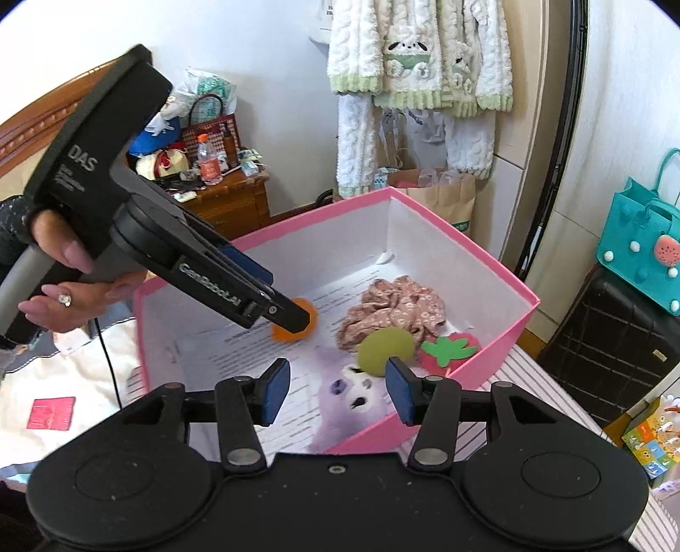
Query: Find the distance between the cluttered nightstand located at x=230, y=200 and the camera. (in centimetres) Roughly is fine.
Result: 96 cm
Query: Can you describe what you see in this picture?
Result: A hand holds a black and grey gripper over a pink-edged box of small soft-looking items in a bedroom, with fluffy clothes hanging behind it and a cluttered wooden nightstand to the left.
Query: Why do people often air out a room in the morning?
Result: Opening the windows lets stale air out and fresh air in.
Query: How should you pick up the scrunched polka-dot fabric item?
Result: Pinch a fold and lift gently.
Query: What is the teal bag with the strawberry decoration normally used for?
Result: It is used for carrying personal belongings.
